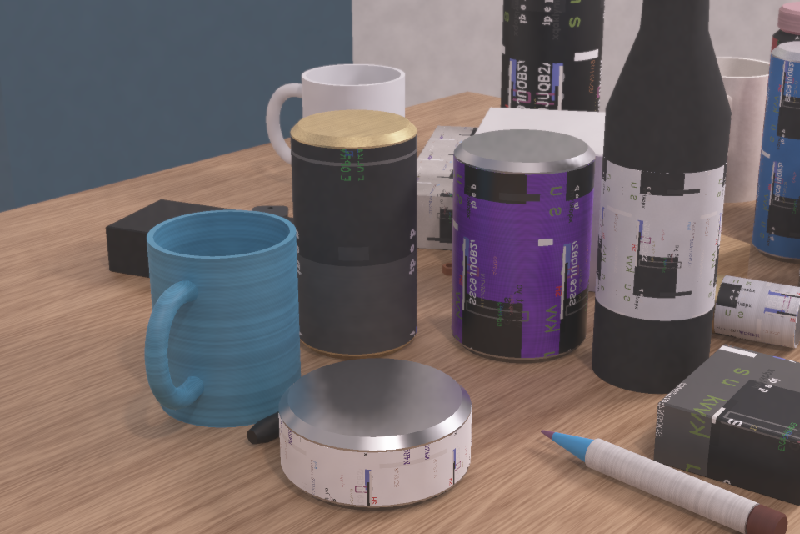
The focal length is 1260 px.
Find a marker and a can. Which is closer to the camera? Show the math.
Marker: pixel (674, 486), depth: about 52.7 cm
Can: pixel (522, 244), depth: about 63.8 cm
Depths: 52.7 < 63.8
Closer: marker
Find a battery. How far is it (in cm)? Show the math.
Position in the image: (757, 310)
Edge pixels: (753, 339), (762, 281)
Size in the image = sqrt((762 - 753)^2 + (339 - 281)^2) = 59 px
True size: about 3.2 cm
Distance = focal length * true size / size in the image = 1260 * 3.2 / 59 = 68.3 cm
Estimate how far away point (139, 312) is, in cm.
73.3
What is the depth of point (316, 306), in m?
0.663
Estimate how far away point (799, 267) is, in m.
0.798
